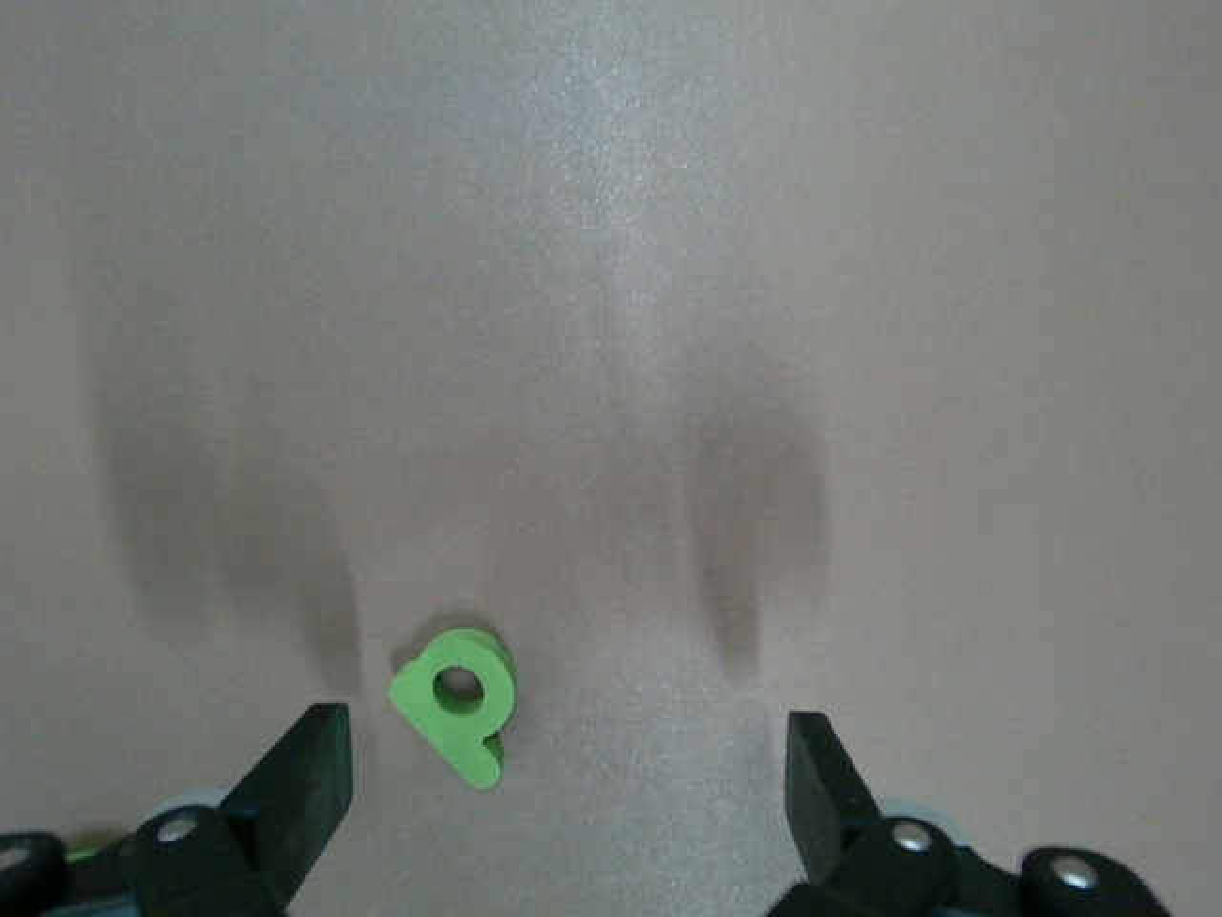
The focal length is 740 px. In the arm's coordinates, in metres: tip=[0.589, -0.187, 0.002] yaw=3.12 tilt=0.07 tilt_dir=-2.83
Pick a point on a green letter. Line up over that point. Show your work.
Green letter: at (461, 703)
Going straight down, the gripper lands at: (570, 734)
Offset right in the picture ≈ -0.025 m
Offset up in the picture ≈ 0.008 m
Picture right, in the arm's axes = (cos(yaw), sin(yaw)) = (cos(3.12), sin(3.12)) = (-1.000, 0.022)
Picture up, in the arm's axes = (-sin(yaw), cos(yaw)) = (-0.022, -1.000)
Move = offset right · picture right + offset up · picture up = -0.025 · (-1.000, 0.022) + 0.008 · (-0.022, -1.000) = (0.025, -0.009) m
Goal = tip + move = (0.589, -0.187) + (0.025, -0.009) = (0.614, -0.196) m
Distance to move = √(0.025² + (-0.009)²) = 0.027 m
Lined up before the move (within 0.02 m)? 0.027 ≥ 0.02, so no
